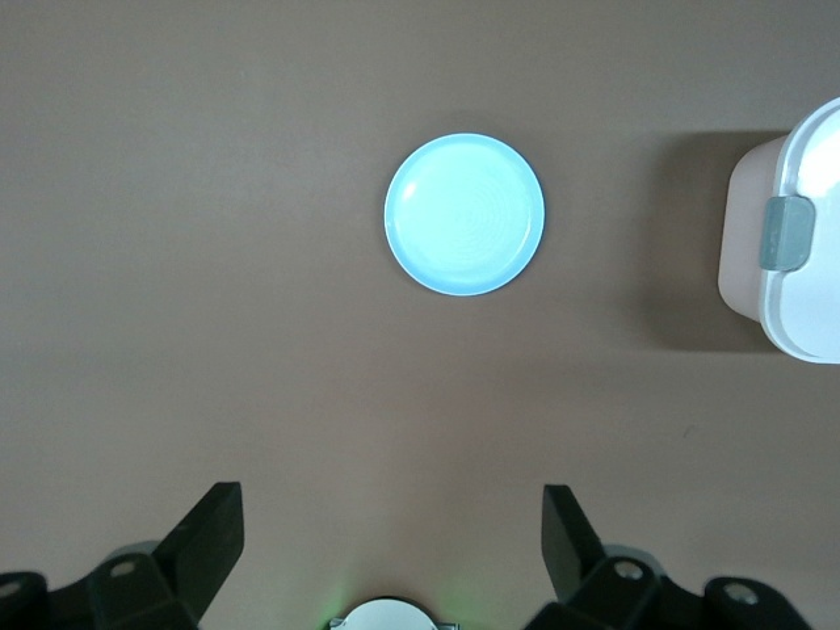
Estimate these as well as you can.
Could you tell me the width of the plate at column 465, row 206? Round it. 0.18 metres
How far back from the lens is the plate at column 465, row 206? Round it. 0.60 metres
